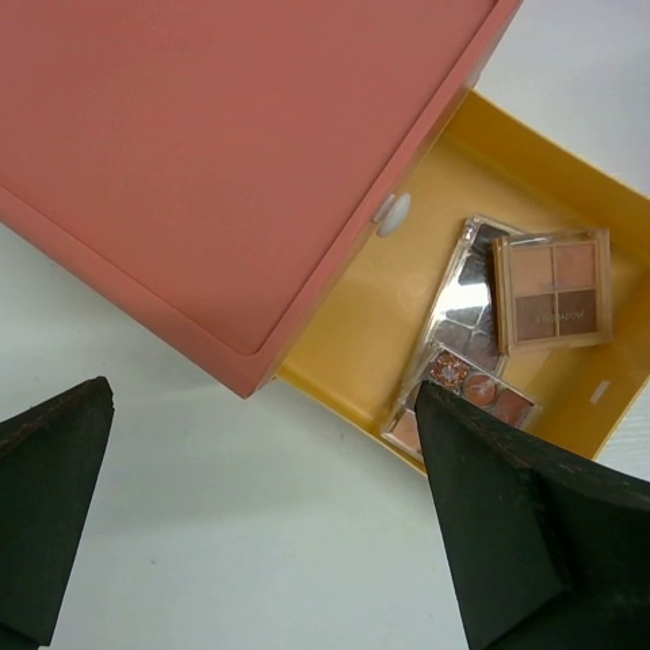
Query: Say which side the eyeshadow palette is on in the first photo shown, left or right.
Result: Right
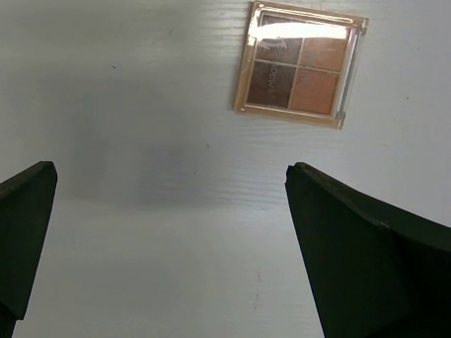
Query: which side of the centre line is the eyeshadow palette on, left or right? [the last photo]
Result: Right
